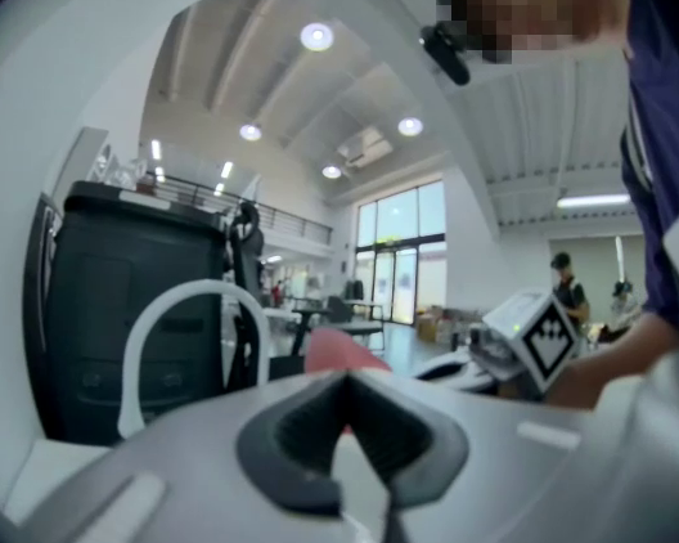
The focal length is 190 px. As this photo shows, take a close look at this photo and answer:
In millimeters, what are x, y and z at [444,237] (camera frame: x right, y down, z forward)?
(2613, -863, 4442)

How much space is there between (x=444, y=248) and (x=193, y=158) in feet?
22.164

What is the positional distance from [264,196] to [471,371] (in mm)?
6145

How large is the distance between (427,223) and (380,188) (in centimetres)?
192.0

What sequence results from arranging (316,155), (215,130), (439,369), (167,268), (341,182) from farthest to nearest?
(341,182), (316,155), (215,130), (167,268), (439,369)

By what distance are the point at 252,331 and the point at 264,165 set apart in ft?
19.305

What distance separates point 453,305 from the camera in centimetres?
380.4

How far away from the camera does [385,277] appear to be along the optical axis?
5.521m

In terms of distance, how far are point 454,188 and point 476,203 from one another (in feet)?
2.269

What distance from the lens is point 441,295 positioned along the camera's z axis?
427.6 cm

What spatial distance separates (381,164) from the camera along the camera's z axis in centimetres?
525.2

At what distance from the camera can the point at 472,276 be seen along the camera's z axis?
3623 mm

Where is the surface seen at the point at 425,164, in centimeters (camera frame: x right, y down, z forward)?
(222.2, -283.0, 445.1)

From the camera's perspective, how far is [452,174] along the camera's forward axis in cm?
417.0

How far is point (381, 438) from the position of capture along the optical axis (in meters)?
0.072

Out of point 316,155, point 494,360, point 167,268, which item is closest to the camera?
point 494,360

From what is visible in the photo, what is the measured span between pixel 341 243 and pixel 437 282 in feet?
11.251

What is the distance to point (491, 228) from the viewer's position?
10.135 feet

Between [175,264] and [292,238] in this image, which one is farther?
[292,238]

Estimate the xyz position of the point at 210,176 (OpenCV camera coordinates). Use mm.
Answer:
(-3443, -2531, 4340)

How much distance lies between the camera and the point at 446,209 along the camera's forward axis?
13.797 feet

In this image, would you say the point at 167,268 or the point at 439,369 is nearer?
the point at 439,369
